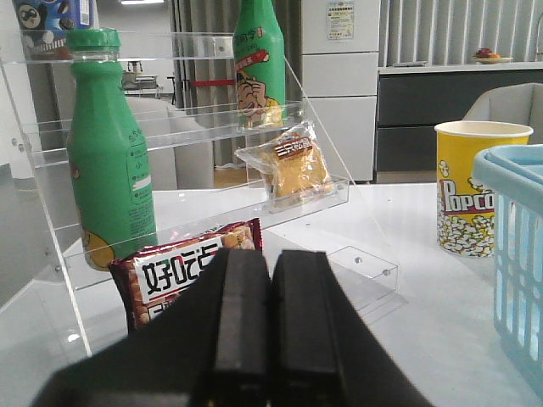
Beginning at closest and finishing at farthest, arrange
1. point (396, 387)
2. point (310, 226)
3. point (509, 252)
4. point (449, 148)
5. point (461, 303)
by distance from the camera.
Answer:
1. point (396, 387)
2. point (509, 252)
3. point (461, 303)
4. point (449, 148)
5. point (310, 226)

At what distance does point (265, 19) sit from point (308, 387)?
0.498m

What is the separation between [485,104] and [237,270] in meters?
1.724

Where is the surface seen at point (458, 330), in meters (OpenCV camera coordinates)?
(0.194, 0.152, 0.437)

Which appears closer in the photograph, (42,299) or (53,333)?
(53,333)

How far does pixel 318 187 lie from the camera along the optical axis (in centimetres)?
51.4

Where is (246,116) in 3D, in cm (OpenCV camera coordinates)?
(-3.2, -8.5, 51.6)

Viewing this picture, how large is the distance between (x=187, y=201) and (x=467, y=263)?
54.6 cm

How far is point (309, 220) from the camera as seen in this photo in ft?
2.471

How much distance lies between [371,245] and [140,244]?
0.382m

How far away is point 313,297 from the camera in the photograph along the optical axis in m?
0.092

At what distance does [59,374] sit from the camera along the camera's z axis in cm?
6.3

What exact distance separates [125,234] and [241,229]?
0.341 feet

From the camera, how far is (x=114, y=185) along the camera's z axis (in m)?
0.354

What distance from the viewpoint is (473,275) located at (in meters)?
0.543

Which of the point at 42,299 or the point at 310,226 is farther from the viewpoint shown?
the point at 310,226

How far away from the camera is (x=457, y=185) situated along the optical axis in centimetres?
56.5

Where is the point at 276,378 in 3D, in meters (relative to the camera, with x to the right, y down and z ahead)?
(0.001, 0.033, 0.072)

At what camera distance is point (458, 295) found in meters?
0.499

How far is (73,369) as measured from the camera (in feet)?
0.211

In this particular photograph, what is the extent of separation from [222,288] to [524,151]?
40.6 centimetres

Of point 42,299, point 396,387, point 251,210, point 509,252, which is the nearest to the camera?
point 396,387
